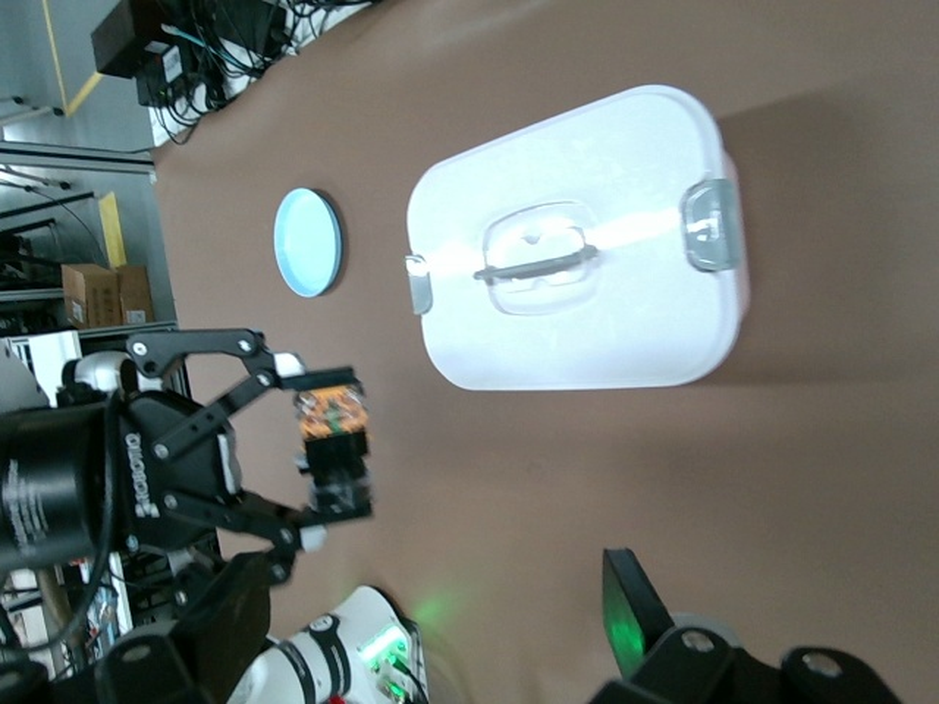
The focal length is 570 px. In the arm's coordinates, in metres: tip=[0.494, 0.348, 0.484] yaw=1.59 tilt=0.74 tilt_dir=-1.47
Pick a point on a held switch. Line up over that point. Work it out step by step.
Held switch: pixel (332, 415)
Spot straight below the gripper: (810, 346)
Gap right in the picture: about -0.126 m
Gap up in the picture: about 0.009 m (measured parallel to the ground, though from here the point appears below the landing spot)
Picture right, in the arm's axes = (cos(yaw), sin(yaw)) = (cos(1.59), sin(1.59)) = (-0.019, 1.000)
Picture up, in the arm's axes = (-sin(yaw), cos(yaw)) = (-1.000, -0.019)
Move = gap right * picture right + gap up * picture up = -0.126 * (-0.019, 1.000) + 0.009 * (-1.000, -0.019) = (-0.007, -0.126) m
New position = tip + move = (0.494, 0.348) + (-0.007, -0.126) = (0.487, 0.222) m
Length of the move = sqrt((-0.007)^2 + (-0.126)^2) = 0.126 m
Lined up before moving (within 0.02 m)? 0.126 >= 0.02, so no
